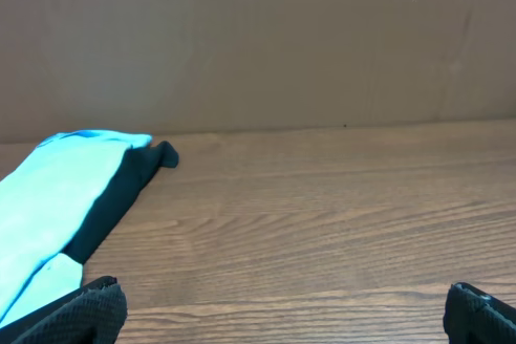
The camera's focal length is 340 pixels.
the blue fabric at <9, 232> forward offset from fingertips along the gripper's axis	0.217 metres
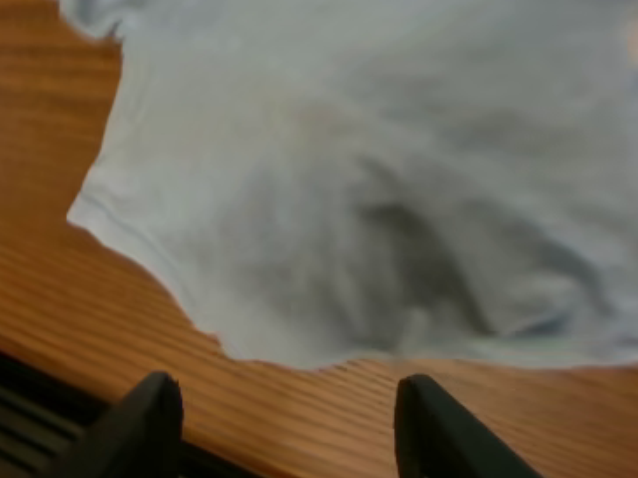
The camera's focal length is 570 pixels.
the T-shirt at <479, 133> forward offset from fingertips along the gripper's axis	0.108 metres
